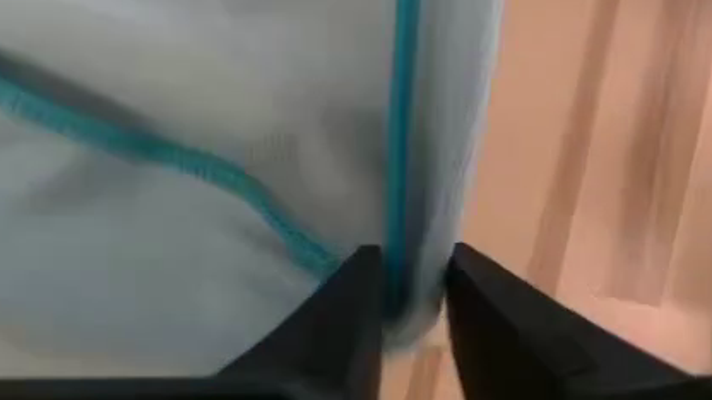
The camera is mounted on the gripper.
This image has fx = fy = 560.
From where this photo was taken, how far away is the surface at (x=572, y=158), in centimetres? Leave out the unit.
18
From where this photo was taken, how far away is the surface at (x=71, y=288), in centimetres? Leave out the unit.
15
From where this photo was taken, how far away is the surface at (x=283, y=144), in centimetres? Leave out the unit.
16
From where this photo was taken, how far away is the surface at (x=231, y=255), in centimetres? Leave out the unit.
16
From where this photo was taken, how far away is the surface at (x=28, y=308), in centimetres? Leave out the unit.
14
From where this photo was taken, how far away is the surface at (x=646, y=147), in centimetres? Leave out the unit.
19
